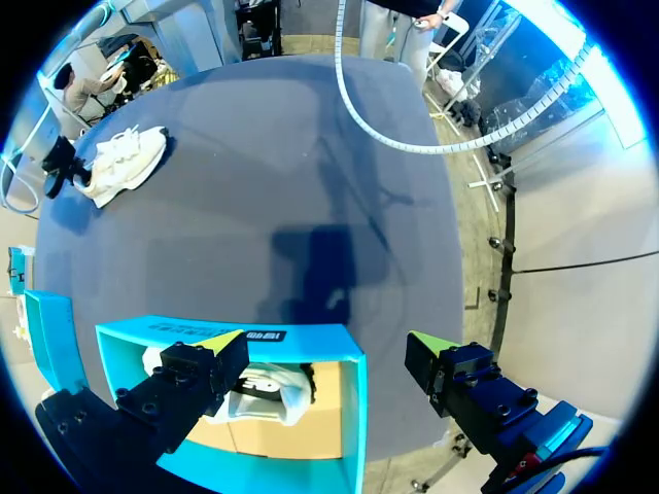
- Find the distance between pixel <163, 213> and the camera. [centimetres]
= 32.6
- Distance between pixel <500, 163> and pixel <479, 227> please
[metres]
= 0.714
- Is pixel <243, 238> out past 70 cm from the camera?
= No.
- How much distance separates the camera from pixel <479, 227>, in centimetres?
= 121.9
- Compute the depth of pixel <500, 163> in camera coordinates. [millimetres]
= 1274
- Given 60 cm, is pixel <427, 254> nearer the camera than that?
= Yes.
